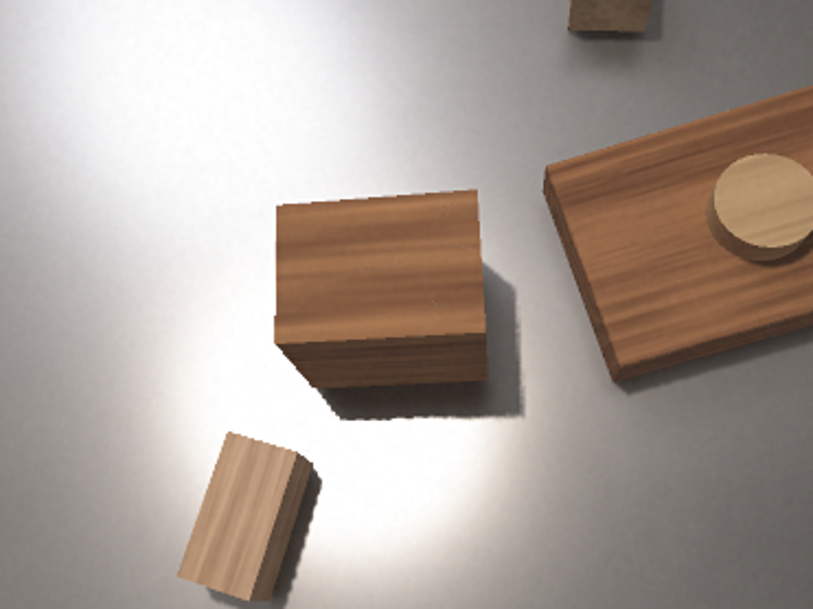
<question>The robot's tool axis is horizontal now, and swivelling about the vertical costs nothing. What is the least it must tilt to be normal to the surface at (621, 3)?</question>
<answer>around 0°</answer>
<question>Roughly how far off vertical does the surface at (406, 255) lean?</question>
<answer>around 90°</answer>
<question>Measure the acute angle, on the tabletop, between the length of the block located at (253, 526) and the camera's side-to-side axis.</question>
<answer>around 74°</answer>
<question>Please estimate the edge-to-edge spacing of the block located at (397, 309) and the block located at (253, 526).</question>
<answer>around 0.024 metres</answer>
